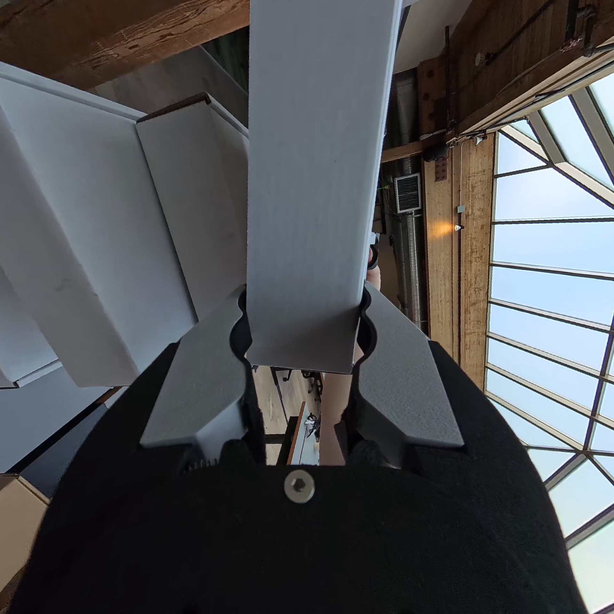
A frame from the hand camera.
How far does the camera sit from the point at (403, 121)? Tell me briefly.
Roughly 4.97 metres.
Depth to the white cardboard box near (315, 166), please. Tell me briefly.
The camera is 0.09 metres from the white cardboard box near (315, 166).
depth from camera for the glazed roof near (548, 249)
Tell me briefly.
4.47 metres.
Find the depth of the point at (571, 285). Tell me briefly.
Roughly 4.32 metres.
Which object has the greater depth, the point at (427, 8) or the point at (398, 17)? Tell me briefly.
That would be the point at (427, 8).
Depth reading at the point at (151, 392)? Tell me briefly.
I'd estimate 0.07 metres.
depth from camera for the point at (278, 110)
Tell me briefly.
Looks like 0.09 metres.
Tell me how far into the scene the point at (419, 11) sits, measured from the camera. Tell me briefly.
I'd estimate 3.06 metres.
